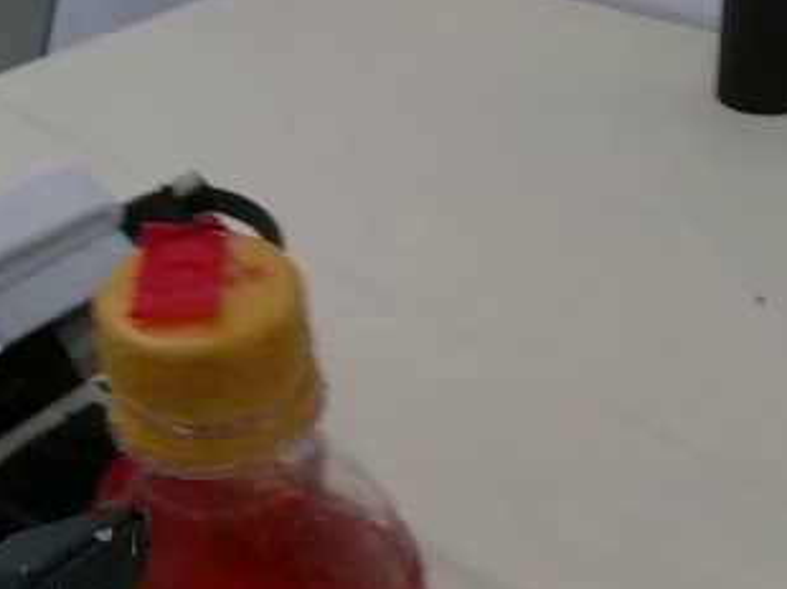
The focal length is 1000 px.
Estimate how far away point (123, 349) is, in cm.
13.1
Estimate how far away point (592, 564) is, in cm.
36.2
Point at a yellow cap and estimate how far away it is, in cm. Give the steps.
Position in the image: (219, 389)
Edge pixels: (106, 374), (308, 334)
Size in the image = √((308 − 106)² + (374 − 334)²) = 206 px
True size ≈ 2.8 cm
Distance from the camera = focal length × true size / size in the image = 1000 × 2.8 / 206 = 13.6 cm
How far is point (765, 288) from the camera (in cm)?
48.4
